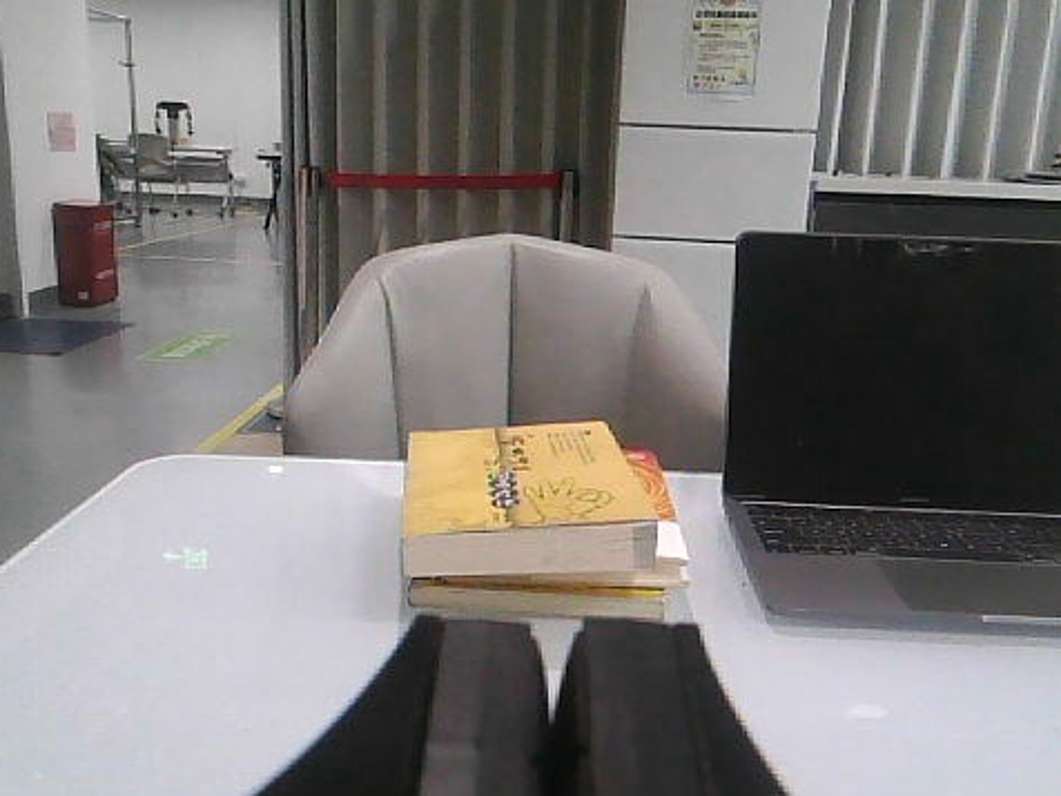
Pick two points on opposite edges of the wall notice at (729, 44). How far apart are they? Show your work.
Real size ≈ 18.9 cm
Edge pixels: (690, 42), (759, 47)
Size in pixels = sqrt((759 - 690)^2 + (47 - 42)^2) = 69 px
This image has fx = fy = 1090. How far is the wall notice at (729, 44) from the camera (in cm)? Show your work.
Distance from the camera = focal length * real size / size in pixels = 1090 * 18.9 / 69 = 298.6 cm
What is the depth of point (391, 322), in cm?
115.1
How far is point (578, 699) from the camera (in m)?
0.10
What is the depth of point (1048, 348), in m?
0.83
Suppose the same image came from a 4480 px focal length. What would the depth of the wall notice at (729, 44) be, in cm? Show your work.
Distance from the camera = focal length * real size / size in pixels = 4480 * 18.9 / 69 = 1227.1 cm
